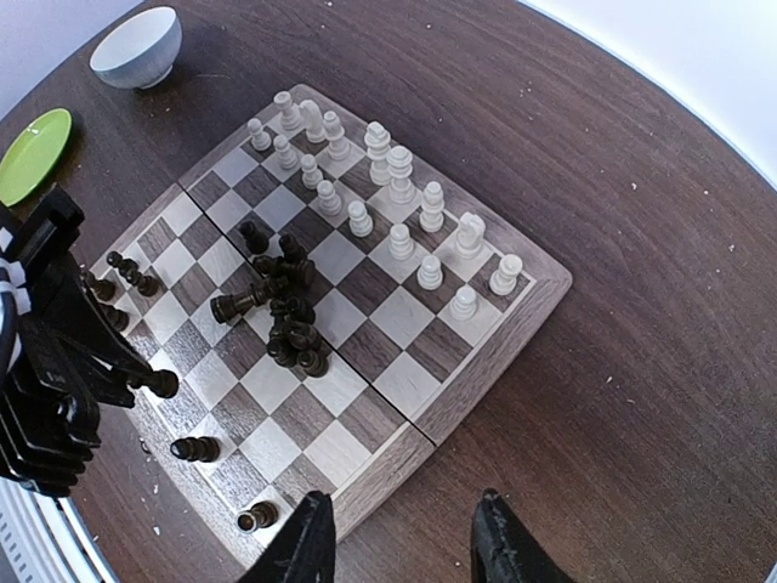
Lining my fingers up with the chequered tan-framed wooden board at (346, 434) takes a sideways move of 31 mm to the left.
The lateral move that lines the hand up with the dark pawn at (190, 448) is 116 mm to the left.
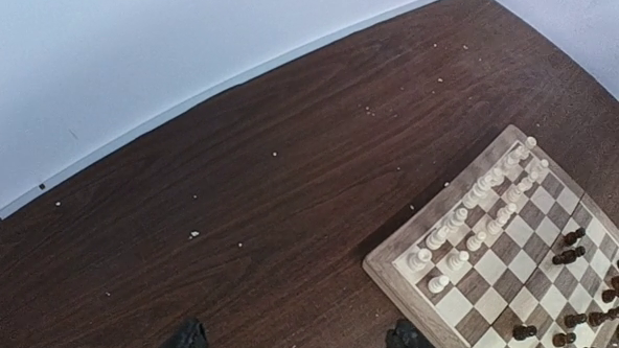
Lining my fingers up with the board at (510, 285) takes a sideways move of 226 mm to the right.
The lateral move that lines the hand up with the dark pawn at (522, 332) is 227 mm to the right.
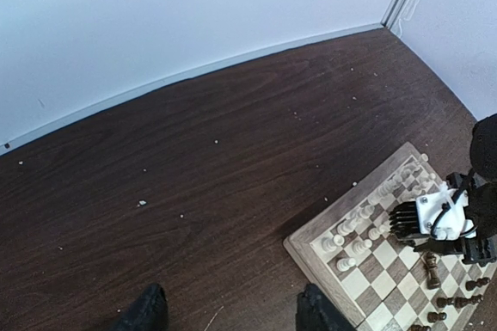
Lining my fingers up with the board at (383, 295) takes a sideways move of 190 mm to the right.
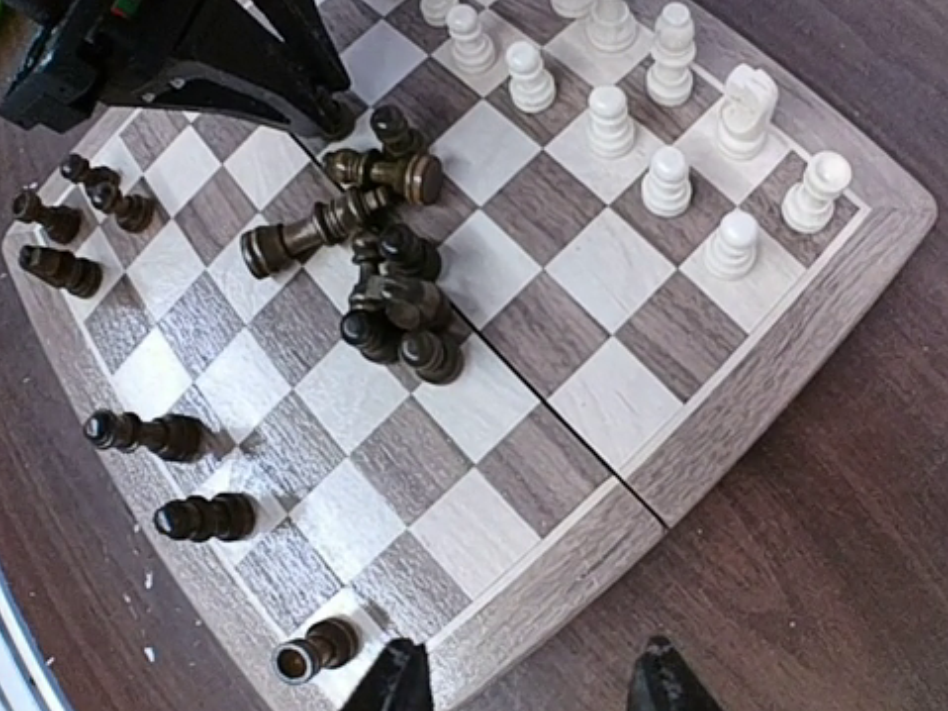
Lining my fingers up with the dark pawn at (60, 222) takes a sideways move of 199 mm to the left.
